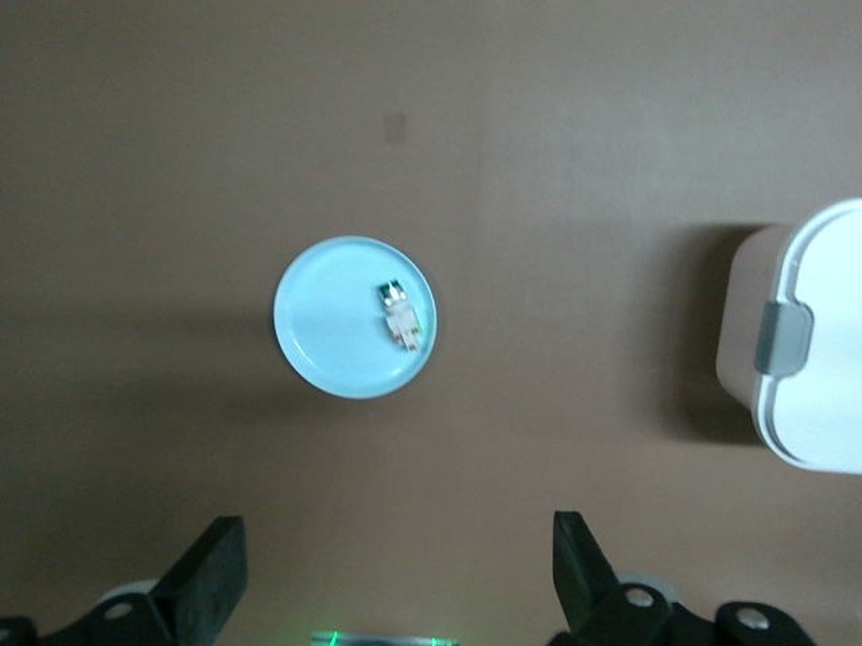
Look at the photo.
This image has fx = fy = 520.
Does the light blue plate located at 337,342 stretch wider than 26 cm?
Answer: No
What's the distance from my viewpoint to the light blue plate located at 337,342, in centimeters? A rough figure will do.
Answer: 61 cm
